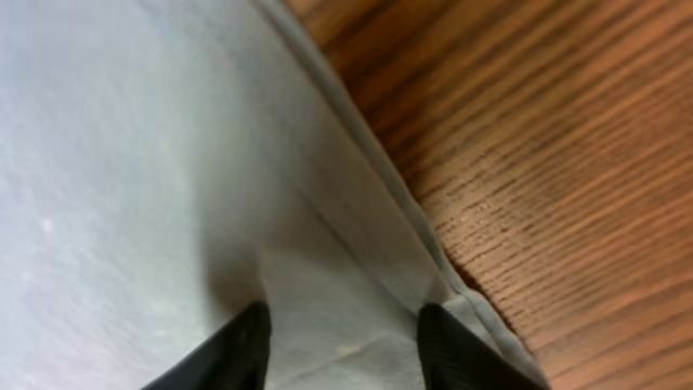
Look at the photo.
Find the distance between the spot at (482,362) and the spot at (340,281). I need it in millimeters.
Straight line: 41 millimeters.

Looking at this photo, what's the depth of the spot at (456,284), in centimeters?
The depth is 9.4 centimeters.

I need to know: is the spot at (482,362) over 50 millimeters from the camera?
Yes.

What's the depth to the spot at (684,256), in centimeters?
About 8.9 centimeters.

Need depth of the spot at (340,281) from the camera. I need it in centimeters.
Somewhere near 9.3 centimeters.

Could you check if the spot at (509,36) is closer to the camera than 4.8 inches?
Yes.

